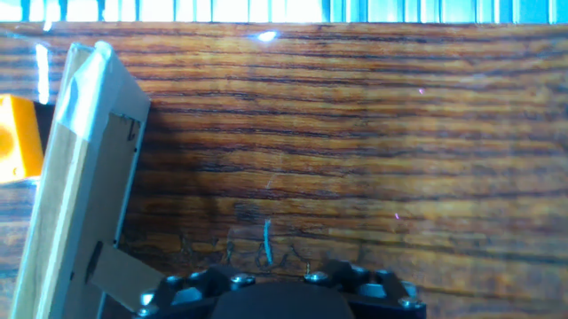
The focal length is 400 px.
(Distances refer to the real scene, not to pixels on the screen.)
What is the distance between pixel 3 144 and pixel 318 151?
0.940 ft

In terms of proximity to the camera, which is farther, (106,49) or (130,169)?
(130,169)

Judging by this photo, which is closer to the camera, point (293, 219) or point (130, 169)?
point (130, 169)

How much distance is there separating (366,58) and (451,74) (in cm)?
8.9

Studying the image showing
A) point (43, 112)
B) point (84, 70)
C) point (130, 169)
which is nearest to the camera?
point (84, 70)

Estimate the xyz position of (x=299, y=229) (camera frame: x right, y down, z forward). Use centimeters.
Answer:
(1.3, 7.7, 41.4)

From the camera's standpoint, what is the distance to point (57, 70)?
41.5 cm

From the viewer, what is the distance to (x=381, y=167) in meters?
0.42

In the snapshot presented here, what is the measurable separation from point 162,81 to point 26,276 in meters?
0.28

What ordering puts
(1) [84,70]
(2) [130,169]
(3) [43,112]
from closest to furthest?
(1) [84,70] < (2) [130,169] < (3) [43,112]

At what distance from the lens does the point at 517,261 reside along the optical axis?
41.4 cm

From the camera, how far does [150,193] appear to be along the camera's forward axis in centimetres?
41.5

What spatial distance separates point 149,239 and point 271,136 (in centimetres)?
16.4

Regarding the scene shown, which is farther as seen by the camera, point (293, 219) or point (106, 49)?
point (293, 219)

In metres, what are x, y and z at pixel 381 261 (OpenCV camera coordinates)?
(0.097, 0.109, 0.414)

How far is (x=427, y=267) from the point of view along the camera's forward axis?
41.4 centimetres

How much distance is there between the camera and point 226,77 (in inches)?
16.42

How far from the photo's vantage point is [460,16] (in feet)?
1.38

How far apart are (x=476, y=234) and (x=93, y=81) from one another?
1.268 feet

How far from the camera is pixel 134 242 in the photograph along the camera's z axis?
0.41 metres

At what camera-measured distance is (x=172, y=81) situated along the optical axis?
1.366 ft

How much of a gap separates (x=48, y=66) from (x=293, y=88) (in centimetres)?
25.3

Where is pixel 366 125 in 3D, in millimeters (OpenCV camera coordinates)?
(83, -32, 417)
